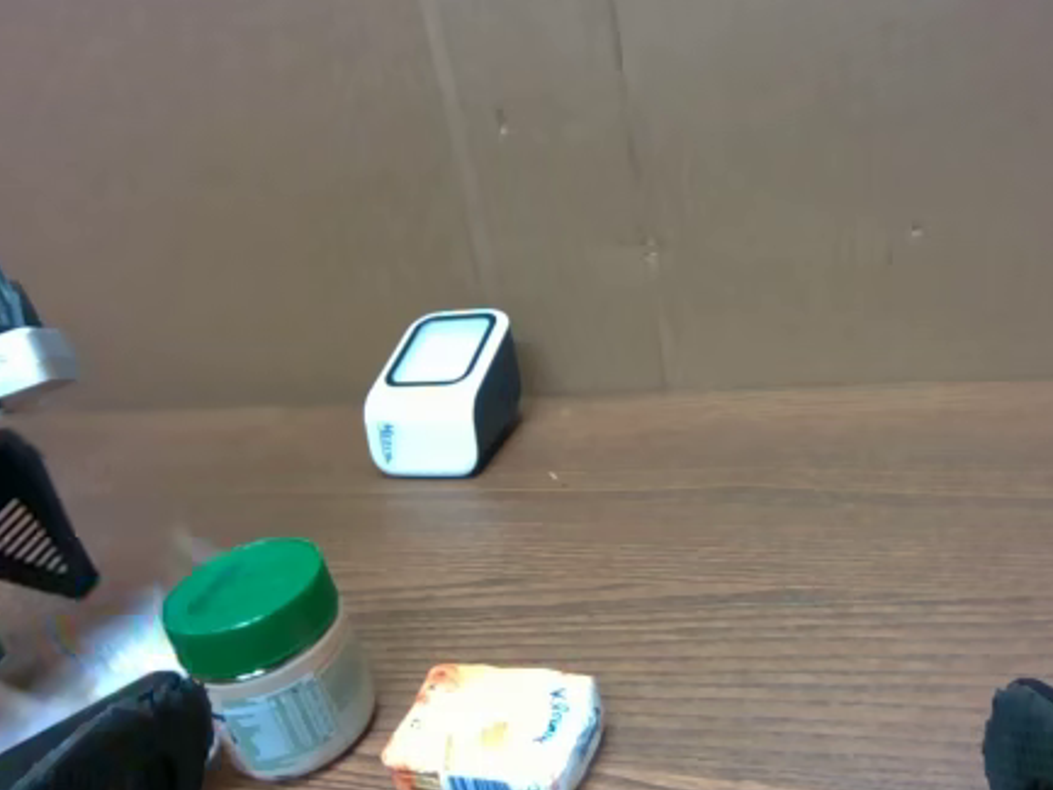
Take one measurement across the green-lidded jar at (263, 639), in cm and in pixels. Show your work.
Physical size ≈ 10.1 cm
Edge pixels: (225, 552), (319, 766)
Apparent size = √((319 − 225)² + (766 − 552)²) = 234 px
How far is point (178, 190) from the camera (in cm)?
72.4
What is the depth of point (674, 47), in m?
0.544
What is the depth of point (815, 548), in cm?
43.3
